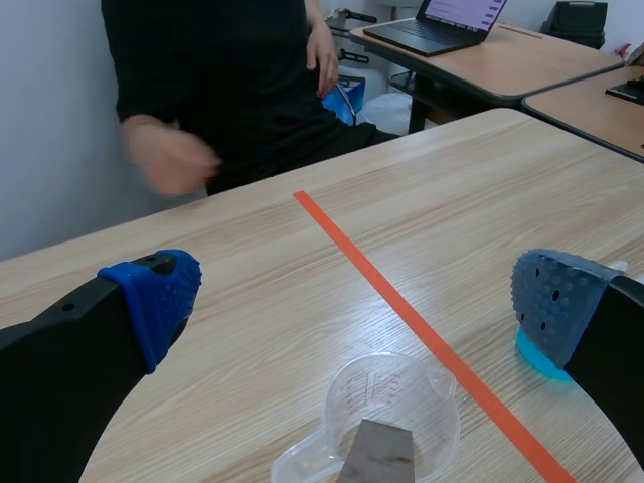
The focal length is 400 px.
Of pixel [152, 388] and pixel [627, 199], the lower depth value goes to pixel [152, 388].
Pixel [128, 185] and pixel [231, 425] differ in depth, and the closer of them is pixel [231, 425].
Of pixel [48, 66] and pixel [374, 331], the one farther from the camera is pixel [48, 66].
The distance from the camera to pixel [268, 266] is 50.0 cm.
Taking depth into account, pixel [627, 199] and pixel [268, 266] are 54.1 cm apart.
